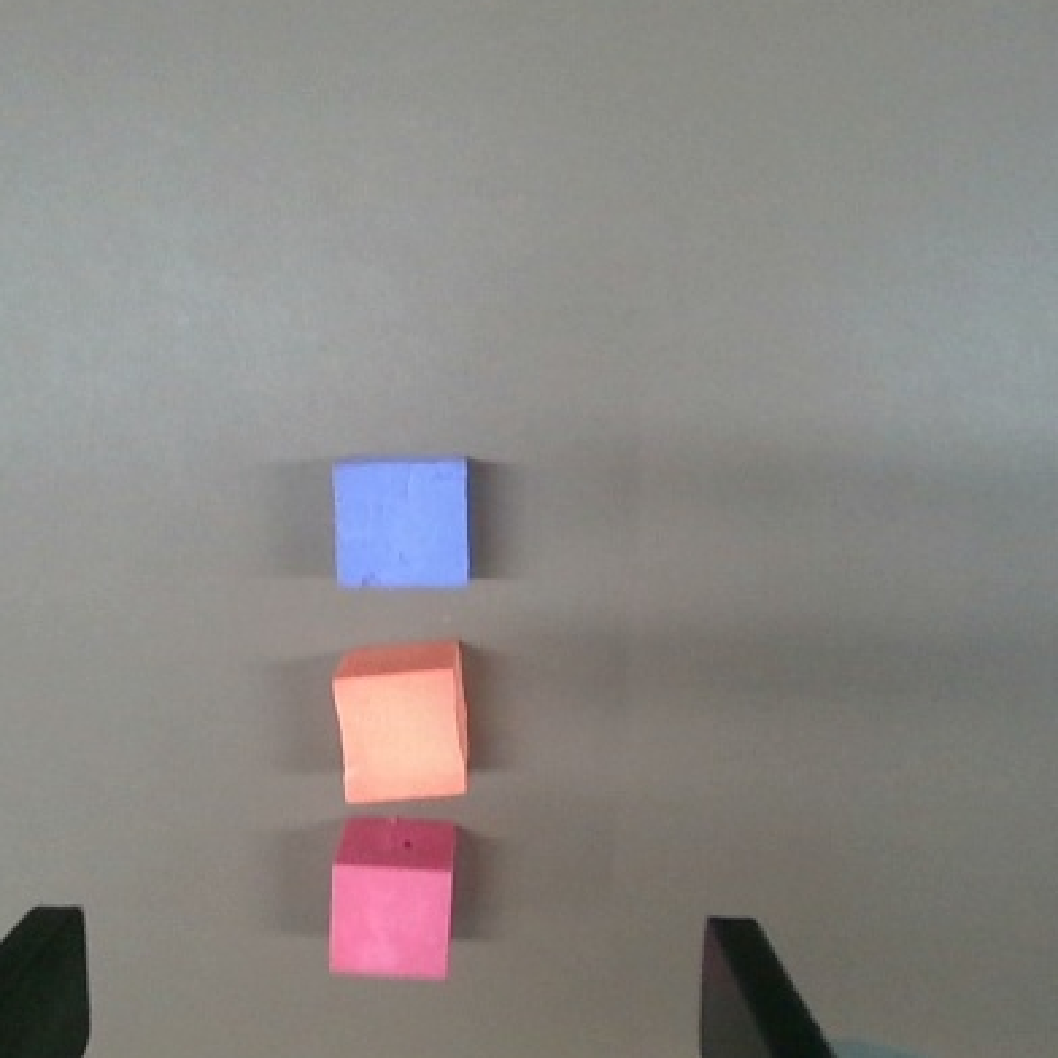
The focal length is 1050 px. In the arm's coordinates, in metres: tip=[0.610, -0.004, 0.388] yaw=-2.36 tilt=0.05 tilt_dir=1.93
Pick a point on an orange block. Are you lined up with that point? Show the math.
Orange block: at (395, 692)
Where the gripper would land: (457, 600)
Offset right in the picture ~ -0.030 m
Offset up in the picture ~ -0.035 m
Picture right, in the arm's axes = (cos(yaw), sin(yaw)) = (cos(-2.36), sin(-2.36)) = (-0.710, -0.704)
Picture up, in the arm's axes = (-sin(yaw), cos(yaw)) = (0.704, -0.710)
Move = offset right * picture right + offset up * picture up = -0.030 * (-0.710, -0.704) + (-0.035) * (0.704, -0.710) = (-0.003, 0.046) m
Target = tip + move = (0.610, -0.004) + (-0.003, 0.046) = (0.607, 0.042) m
Distance to move = sqrt((-0.003)**2 + 0.046**2) = 0.046 m
Lined up (within 0.02 m)? 0.046 >= 0.02, so no
